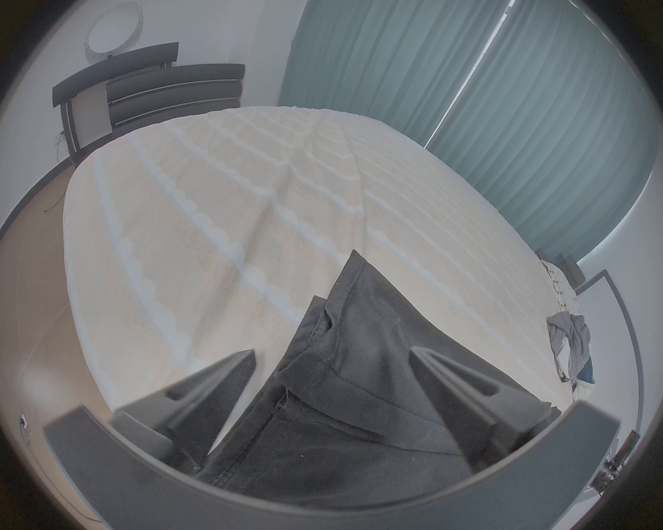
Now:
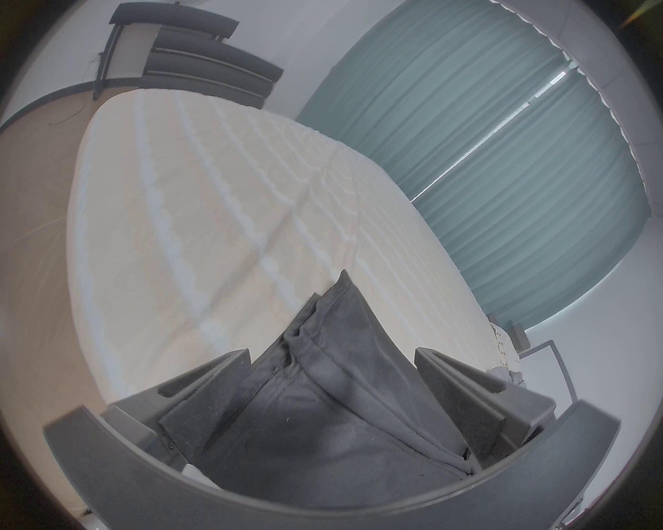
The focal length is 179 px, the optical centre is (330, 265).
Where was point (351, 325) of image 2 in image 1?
[370, 325]
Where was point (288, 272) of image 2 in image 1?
[278, 279]
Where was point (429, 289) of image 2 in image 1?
[468, 241]
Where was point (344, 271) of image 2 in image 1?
[354, 252]
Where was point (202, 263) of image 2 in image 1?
[178, 301]
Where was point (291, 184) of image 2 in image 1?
[270, 171]
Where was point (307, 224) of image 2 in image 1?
[296, 210]
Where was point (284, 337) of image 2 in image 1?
[283, 363]
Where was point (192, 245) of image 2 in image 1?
[165, 285]
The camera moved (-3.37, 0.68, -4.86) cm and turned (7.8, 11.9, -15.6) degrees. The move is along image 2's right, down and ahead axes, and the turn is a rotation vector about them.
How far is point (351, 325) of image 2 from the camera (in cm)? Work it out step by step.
Same point in image 1: (370, 325)
Lens distortion: small
Corrected for the turn = (370, 325) rotated by (-7.8, -11.9, 15.6) degrees = (312, 356)
Shift in x = 312 − 351 = -39 px
Pixels from centre = 312 − 330 = -18 px
Depth = (focal length × move right − pixels from centre × move ahead) ÷ shift = (179 × (-3.37) − (-18) × (-4.86)) ÷ (-39) = (-603.23 − 87.48) ÷ (-39) = -690.71 ÷ (-39) = 17.7 cm
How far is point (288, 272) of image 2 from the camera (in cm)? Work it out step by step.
Same point in image 1: (278, 279)
Lens distortion: small
Corrected for the turn = (278, 279) rotated by (-7.8, -11.9, 15.6) degrees = (228, 284)
Shift in x = 228 − 288 = -60 px
Pixels from centre = 228 − 330 = -102 px
Depth = (focal length × move right − pixels from centre × move ahead) ÷ shift = (179 × (-3.37) − (-102) × (-4.86)) ÷ (-60) = (-603.23 − 495.72) ÷ (-60) = -1098.95 ÷ (-60) = 18.3 cm
